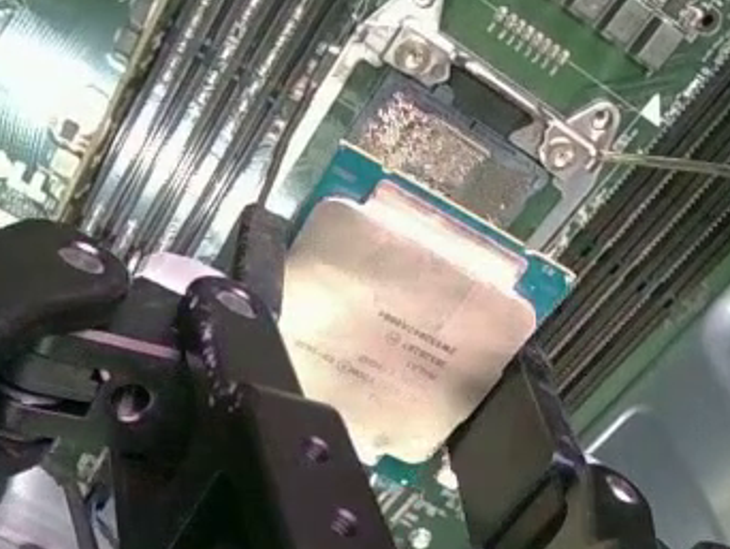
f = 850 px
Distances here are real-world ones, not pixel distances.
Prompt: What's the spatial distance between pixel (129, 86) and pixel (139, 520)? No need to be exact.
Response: About 15cm

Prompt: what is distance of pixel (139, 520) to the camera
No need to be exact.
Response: About 10cm

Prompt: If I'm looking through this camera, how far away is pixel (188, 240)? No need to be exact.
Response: About 24cm

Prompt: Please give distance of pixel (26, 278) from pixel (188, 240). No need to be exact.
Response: About 15cm

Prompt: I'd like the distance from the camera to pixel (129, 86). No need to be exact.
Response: About 22cm

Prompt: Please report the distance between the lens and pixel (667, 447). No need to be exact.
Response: About 24cm

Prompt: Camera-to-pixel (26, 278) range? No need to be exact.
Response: About 9cm

